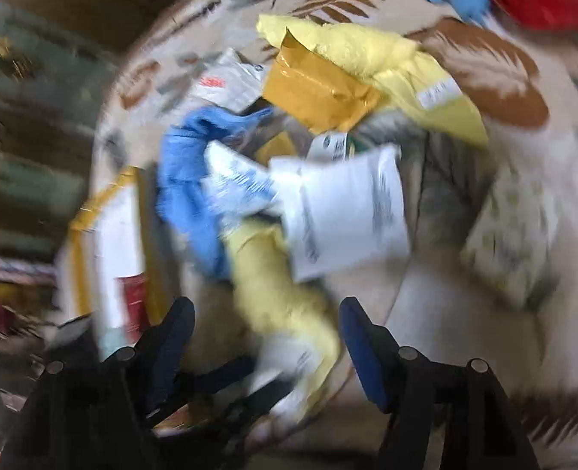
the surface at (249, 46) z-depth = 24.6 centimeters
viewer distance to the surface at (200, 91) = 23.8 centimeters
line length the surface at (67, 347) to the surface at (350, 235) = 15.9 centimeters
the surface at (67, 347)-the surface at (376, 237) closer to camera = the surface at (67, 347)
the surface at (43, 234) depth estimate = 136.4 centimeters
the surface at (350, 235) depth = 14.5 centimeters
